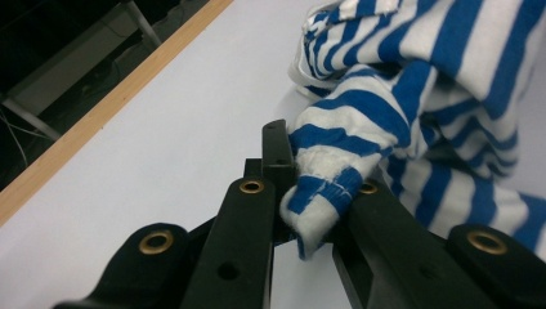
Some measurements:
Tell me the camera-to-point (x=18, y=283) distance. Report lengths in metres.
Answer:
0.234 meters
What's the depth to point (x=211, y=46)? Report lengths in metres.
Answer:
0.371 meters
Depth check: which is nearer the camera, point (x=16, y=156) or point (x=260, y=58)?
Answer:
Point (x=260, y=58)
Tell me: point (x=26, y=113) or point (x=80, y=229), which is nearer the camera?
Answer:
Point (x=80, y=229)
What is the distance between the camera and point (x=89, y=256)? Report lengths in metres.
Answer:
0.229 meters
